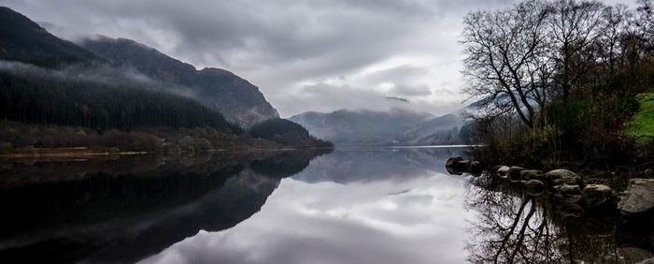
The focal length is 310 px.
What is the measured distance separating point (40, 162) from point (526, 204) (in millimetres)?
65403

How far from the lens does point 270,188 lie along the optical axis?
18.3m

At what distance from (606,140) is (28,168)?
4911 cm

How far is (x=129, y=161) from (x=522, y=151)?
55.0 meters

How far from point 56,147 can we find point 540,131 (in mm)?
101193

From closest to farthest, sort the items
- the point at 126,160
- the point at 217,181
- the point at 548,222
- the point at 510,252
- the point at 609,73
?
the point at 510,252
the point at 548,222
the point at 217,181
the point at 609,73
the point at 126,160

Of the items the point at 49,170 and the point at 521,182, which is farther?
the point at 49,170

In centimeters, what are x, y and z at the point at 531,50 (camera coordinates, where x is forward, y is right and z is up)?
(2164, 1439, 576)

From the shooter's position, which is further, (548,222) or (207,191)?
(207,191)

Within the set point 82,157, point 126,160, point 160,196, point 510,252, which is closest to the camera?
point 510,252

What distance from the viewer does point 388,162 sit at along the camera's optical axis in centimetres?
5053

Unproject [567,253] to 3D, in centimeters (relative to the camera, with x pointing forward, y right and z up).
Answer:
(589, 461, -232)

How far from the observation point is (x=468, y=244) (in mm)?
7082

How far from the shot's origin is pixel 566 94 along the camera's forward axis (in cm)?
2091

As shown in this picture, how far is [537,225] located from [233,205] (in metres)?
10.7

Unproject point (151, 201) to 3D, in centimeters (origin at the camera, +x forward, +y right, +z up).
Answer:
(1323, -755, -300)

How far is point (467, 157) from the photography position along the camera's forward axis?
162 ft

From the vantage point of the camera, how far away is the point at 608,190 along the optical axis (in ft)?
33.5

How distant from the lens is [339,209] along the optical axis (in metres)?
12.1

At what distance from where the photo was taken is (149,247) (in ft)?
23.6

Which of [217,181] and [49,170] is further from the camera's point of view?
[49,170]

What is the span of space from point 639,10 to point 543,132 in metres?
19.6

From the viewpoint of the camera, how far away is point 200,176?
25.1 m
